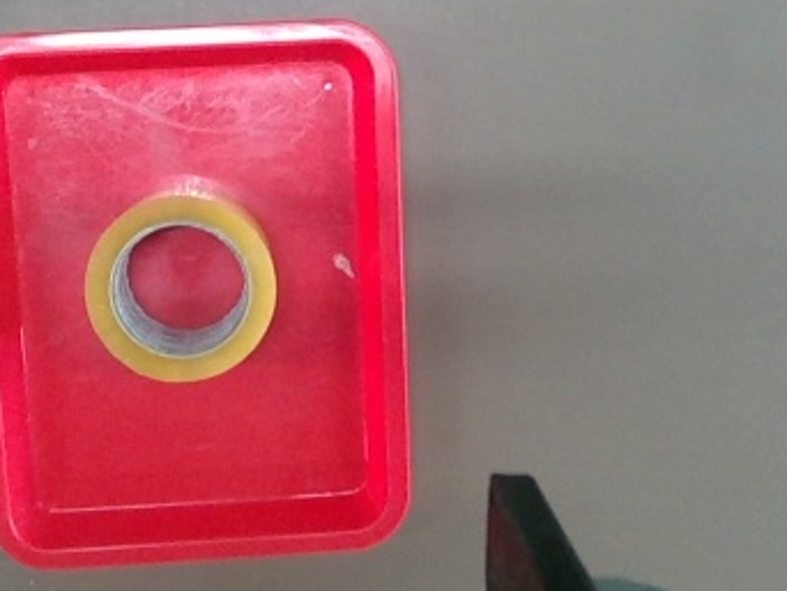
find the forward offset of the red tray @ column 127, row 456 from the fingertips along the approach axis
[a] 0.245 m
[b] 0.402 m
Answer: b
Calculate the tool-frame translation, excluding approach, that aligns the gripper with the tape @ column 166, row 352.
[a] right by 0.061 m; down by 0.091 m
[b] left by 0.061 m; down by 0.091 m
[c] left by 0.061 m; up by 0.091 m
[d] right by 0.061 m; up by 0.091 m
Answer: b
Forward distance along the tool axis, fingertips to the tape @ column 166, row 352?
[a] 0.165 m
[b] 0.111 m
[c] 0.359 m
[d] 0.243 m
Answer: c
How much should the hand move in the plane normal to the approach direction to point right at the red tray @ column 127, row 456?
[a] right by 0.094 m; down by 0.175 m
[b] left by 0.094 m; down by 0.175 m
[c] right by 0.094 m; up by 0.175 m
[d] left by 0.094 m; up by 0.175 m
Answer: b
